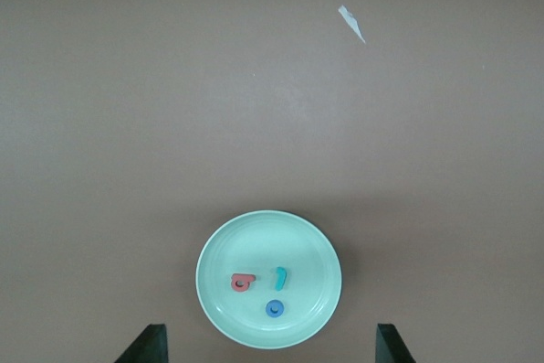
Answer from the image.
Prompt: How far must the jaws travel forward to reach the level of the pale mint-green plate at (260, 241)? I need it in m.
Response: Estimated 0.327 m.

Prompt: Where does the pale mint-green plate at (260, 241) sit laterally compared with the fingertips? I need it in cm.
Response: Roughly 3.8 cm left for the pale mint-green plate at (260, 241).

